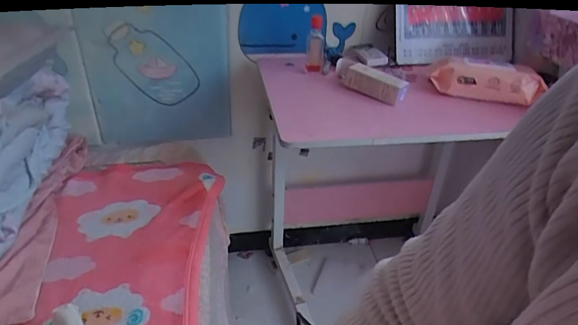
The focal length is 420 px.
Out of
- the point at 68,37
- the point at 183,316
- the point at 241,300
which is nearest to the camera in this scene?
the point at 183,316

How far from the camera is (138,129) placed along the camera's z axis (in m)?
1.054

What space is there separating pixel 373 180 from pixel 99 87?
776 millimetres

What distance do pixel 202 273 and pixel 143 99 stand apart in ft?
1.608

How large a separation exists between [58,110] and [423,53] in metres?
0.852

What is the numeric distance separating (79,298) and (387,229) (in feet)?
3.259

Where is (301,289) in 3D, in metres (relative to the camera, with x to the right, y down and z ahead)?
(0.035, 0.358, 1.192)

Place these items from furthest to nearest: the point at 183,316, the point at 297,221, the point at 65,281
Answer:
the point at 297,221
the point at 65,281
the point at 183,316

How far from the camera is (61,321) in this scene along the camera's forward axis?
0.588m

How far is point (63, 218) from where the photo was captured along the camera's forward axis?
2.753 feet

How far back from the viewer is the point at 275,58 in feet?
3.419

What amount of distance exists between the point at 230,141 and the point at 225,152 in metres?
0.039

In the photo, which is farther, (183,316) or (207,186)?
(207,186)

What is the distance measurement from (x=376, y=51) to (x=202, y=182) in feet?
1.908

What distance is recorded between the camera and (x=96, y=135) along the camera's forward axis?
1.043m

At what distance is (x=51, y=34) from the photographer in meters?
0.790

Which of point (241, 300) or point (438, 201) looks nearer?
point (241, 300)

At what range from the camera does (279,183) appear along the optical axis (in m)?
1.168

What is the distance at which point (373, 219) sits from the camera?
1.389 meters

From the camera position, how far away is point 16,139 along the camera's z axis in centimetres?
75.7

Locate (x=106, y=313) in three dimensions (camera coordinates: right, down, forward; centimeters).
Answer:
(-27.5, 22.7, 63.8)

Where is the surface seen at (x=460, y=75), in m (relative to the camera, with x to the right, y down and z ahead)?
(0.333, -0.169, 0.824)

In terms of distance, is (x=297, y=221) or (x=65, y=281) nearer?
(x=65, y=281)
